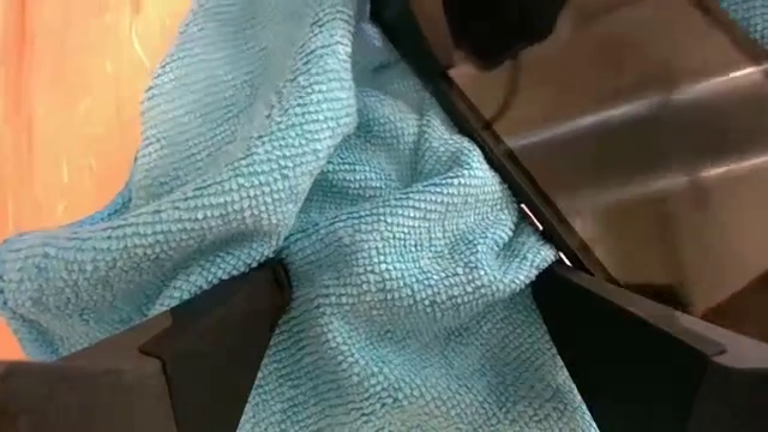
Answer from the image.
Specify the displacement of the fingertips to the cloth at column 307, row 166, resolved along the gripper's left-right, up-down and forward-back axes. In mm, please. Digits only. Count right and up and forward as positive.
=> (-29, 34, -4)
